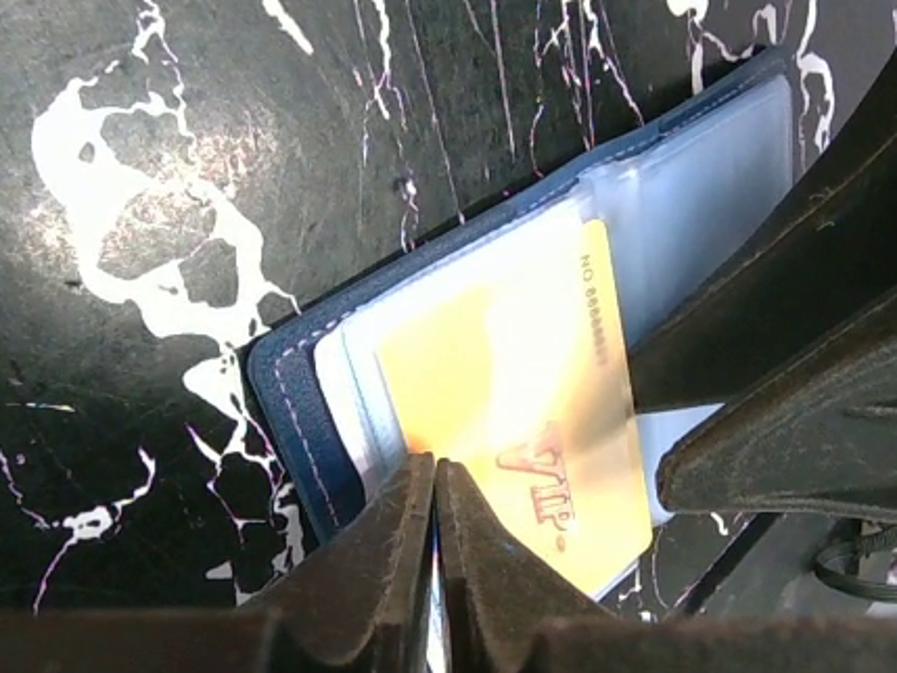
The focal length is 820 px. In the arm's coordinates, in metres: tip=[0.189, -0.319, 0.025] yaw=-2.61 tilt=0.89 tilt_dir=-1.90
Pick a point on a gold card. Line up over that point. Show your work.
Gold card: at (507, 379)
Spot straight below the gripper: (432, 476)
Offset right in the picture ≈ 0.020 m
Offset up in the picture ≈ 0.014 m
Picture right, in the arm's axes = (cos(yaw), sin(yaw)) = (cos(-2.61), sin(-2.61)) = (-0.862, -0.507)
Picture up, in the arm's axes = (-sin(yaw), cos(yaw)) = (0.507, -0.862)
Move = offset right * picture right + offset up * picture up = 0.020 * (-0.862, -0.507) + 0.014 * (0.507, -0.862) = (-0.010, -0.022) m
New position = tip + move = (0.189, -0.319) + (-0.010, -0.022) = (0.179, -0.341) m
Length of the move = sqrt((-0.010)^2 + (-0.022)^2) = 0.024 m
Already lined up (within 0.02 m)? 0.024 >= 0.02, so no
